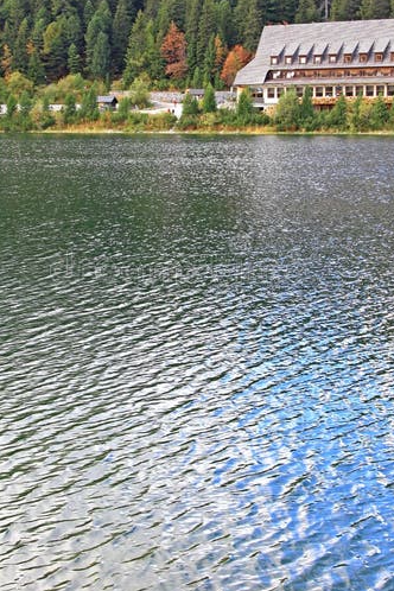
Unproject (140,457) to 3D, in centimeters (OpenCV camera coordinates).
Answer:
(-115, 329, 1701)

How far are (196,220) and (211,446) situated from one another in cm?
3069

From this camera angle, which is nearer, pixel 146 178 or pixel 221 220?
pixel 221 220

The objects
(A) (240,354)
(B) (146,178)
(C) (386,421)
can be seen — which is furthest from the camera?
(B) (146,178)

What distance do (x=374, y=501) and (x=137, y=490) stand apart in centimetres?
439

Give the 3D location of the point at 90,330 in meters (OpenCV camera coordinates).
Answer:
(-3.30, 1.08, 25.79)

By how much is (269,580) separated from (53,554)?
3475 millimetres

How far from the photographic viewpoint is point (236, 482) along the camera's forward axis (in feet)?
52.8

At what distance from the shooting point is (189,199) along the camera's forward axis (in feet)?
180

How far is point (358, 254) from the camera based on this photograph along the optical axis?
38.2m

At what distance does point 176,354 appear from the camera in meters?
23.7

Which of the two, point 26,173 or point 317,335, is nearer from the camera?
point 317,335

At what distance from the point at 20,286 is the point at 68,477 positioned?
641 inches

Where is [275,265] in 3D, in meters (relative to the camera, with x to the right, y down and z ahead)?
(3.41, -1.32, 35.85)

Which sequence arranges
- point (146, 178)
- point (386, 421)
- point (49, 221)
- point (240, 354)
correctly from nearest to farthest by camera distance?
point (386, 421), point (240, 354), point (49, 221), point (146, 178)

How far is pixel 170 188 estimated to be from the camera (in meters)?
60.9

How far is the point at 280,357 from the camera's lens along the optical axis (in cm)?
2366

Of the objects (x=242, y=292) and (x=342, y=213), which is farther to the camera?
(x=342, y=213)

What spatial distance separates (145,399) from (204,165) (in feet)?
195

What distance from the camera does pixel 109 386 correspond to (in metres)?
21.0

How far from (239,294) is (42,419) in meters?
13.1

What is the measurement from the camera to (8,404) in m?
19.7

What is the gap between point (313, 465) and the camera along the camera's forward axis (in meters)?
16.9
